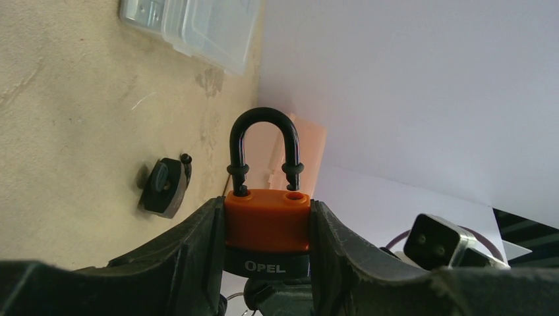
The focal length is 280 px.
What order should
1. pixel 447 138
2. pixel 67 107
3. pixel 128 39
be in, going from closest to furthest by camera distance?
1. pixel 67 107
2. pixel 128 39
3. pixel 447 138

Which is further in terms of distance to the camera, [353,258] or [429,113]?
[429,113]

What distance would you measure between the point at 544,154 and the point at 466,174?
0.20m

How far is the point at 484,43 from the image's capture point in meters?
0.56

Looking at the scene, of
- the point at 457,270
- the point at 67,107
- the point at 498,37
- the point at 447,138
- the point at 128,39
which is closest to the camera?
the point at 457,270

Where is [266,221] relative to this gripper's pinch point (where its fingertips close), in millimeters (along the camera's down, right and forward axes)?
(3, 0, -23)

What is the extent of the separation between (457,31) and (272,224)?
622mm

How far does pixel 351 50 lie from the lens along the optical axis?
25.20 inches

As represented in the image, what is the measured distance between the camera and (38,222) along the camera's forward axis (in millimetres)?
162

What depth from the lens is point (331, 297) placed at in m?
0.08

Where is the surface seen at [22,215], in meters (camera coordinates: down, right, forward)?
(0.030, -0.140, 0.150)

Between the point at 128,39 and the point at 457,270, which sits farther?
the point at 128,39

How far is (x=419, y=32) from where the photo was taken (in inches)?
22.55

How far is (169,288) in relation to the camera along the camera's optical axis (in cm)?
6.5

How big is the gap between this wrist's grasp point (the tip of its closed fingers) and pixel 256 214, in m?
0.02

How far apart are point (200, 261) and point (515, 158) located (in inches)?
39.12

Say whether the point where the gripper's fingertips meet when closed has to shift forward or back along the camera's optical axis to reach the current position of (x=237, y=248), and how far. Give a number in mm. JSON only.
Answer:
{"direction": "back", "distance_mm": 19}

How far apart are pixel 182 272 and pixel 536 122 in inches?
35.35

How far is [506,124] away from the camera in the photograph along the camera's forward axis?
0.71 meters

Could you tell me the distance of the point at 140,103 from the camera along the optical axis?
23.1cm

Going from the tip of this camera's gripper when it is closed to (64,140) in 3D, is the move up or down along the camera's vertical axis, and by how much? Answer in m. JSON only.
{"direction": "up", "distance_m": 0.036}

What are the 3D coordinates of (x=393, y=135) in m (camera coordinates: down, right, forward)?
(-0.073, 0.325, 0.841)

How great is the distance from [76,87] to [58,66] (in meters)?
0.02

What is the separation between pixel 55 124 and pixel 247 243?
4.99 inches

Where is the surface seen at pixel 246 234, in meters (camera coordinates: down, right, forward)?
(0.033, -0.017, 0.127)

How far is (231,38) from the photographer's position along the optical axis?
285 mm
